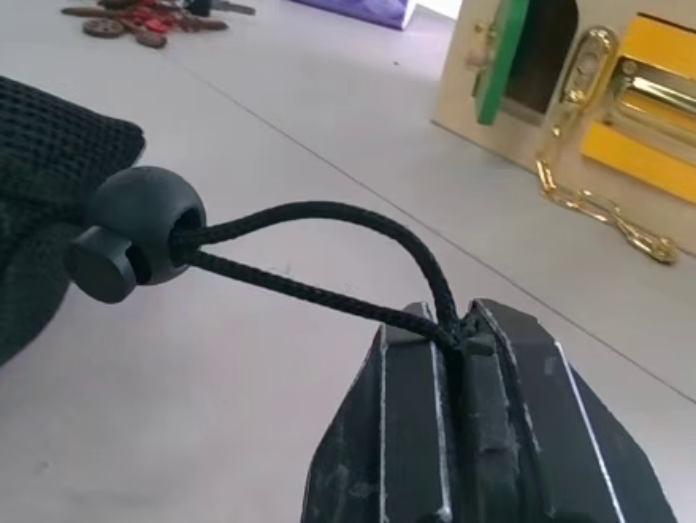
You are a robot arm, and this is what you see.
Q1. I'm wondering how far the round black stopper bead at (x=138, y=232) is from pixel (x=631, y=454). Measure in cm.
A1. 7.8cm

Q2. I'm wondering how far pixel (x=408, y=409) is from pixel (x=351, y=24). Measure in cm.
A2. 57.2cm

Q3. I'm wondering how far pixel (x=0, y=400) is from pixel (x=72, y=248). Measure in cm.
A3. 8.0cm

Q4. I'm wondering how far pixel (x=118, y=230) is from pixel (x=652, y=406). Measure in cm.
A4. 19.0cm

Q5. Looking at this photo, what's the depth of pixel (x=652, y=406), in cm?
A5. About 21.4cm from the camera.

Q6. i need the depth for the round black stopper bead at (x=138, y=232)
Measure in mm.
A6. Approximately 102mm.

